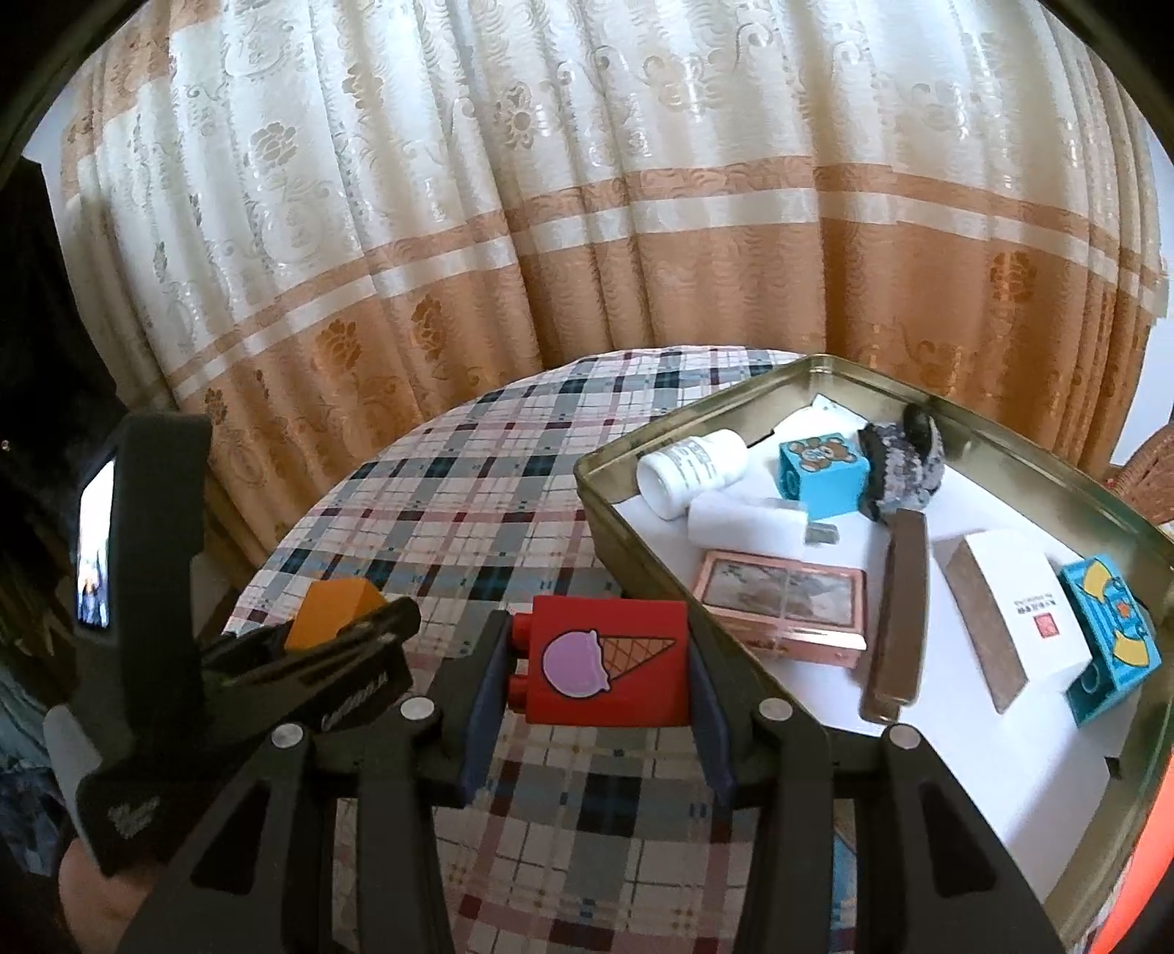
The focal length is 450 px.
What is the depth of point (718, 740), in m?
0.072
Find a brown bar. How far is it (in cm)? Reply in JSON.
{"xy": [899, 610], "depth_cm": 13.6}
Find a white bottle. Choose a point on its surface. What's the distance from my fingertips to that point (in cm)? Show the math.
Where the fingertips would meet: pixel (596, 629), depth ≈ 12.9 cm
White bottle: pixel (694, 470), depth ≈ 22.0 cm
Ahead = object depth − fingertip depth = 22.0 − 12.9 = 9.1 cm
Right of the fingertips ≈ 5.0 cm
Down from the fingertips ≈ -5.4 cm
Distance = √(ahead² + right² + down²) = √(9.1² + 5.0² + (-5.4)²) = 11.7 cm
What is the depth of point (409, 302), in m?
0.463
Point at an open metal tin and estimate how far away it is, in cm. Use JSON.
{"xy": [602, 507], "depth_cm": 19.2}
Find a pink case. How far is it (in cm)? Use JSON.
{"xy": [782, 606], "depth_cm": 15.8}
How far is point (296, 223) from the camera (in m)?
0.434
